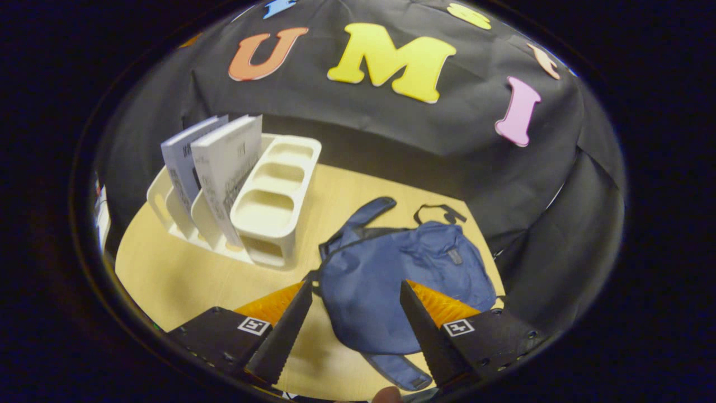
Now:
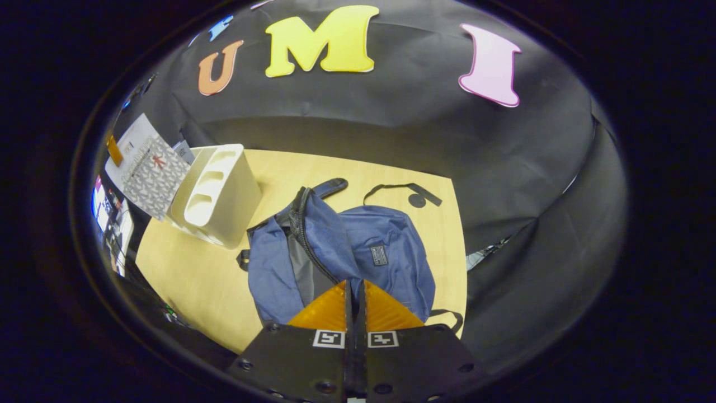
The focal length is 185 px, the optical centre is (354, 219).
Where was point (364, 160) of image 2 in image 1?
[400, 181]
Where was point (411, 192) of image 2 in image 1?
[444, 212]
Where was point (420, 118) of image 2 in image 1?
[459, 150]
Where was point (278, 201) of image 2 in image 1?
[334, 215]
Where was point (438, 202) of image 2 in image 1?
[464, 220]
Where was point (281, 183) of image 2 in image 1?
[328, 197]
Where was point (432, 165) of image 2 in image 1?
[452, 189]
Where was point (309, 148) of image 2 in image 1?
[348, 162]
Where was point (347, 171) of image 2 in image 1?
[388, 191]
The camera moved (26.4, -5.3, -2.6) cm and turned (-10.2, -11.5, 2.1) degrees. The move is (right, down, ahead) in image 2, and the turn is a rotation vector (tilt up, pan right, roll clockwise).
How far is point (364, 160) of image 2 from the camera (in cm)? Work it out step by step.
Same point in image 1: (400, 181)
Lens distortion: too large to triangulate
Estimated depth ≈ 62.9 cm
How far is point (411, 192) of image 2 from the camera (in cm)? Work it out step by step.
Same point in image 1: (444, 212)
Lens distortion: too large to triangulate
Estimated depth ≈ 54.5 cm
